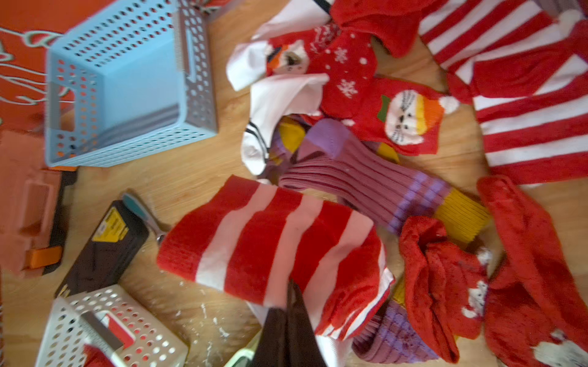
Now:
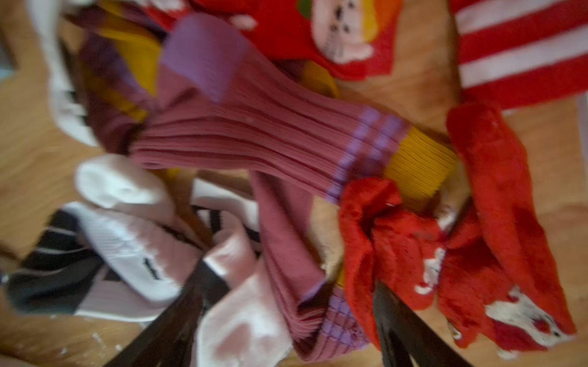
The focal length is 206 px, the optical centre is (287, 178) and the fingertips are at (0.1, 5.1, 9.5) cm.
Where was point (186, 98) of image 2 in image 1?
[317, 156]
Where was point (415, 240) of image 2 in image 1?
[460, 268]
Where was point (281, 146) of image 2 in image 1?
[362, 187]
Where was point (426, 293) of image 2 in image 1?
[473, 318]
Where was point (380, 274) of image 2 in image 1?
[433, 286]
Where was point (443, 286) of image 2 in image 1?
[488, 319]
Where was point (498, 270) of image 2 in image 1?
[537, 309]
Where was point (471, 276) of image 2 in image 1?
[514, 313]
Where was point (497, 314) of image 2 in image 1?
[544, 357]
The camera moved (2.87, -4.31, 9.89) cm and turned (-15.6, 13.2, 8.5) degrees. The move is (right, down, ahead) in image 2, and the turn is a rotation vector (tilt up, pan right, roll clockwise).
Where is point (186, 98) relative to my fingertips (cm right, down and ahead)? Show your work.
In image 1: (317, 156)
Lens distortion: small
With the camera's turn undone = (317, 156) rotated by (15.6, -13.2, -8.5) degrees = (261, 95)
Shift in x = 261 − 186 = 75 px
Pixels from centre = 261 − 287 = -26 px
Depth = (focal length × move right − pixels from centre × move ahead) / shift = (206 × 2.87 − (-26) × 9.89) / 75 = (591.22 − (-257.14)) / 75 = 848.36 / 75 = 11.3 cm
Right of the camera ≈ -5.5 cm
Down from the camera ≈ -4.1 cm
Offset = (right, down, depth) − fingertips = (-5.5, -4.1, 11.3) − (0.1, 5.1, 9.5) = (-5.6, -9.2, 1.8) cm
Between the fingers? no
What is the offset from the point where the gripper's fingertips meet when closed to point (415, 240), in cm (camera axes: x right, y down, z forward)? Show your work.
In image 1: (460, 268)
Lens distortion: small
With the camera's turn undone = (460, 268) rotated by (15.6, -13.2, -8.5) degrees = (390, 181)
Shift in y = 181 − 240 = -59 px
Pixels from centre = 181 − 178 = 3 px
Depth = (focal length × move down − pixels from centre × move ahead) / shift = (206 × (-4.31) − 3 × 9.89) / (-59) = (-887.86 − 29.67) / (-59) = -917.53 / (-59) = 15.6 cm
Right of the camera ≈ 9.7 cm
Down from the camera ≈ 4.4 cm
Offset = (right, down, depth) − fingertips = (9.7, 4.4, 15.6) − (0.1, 5.1, 9.5) = (9.6, -0.7, 6.1) cm
Between the fingers? no
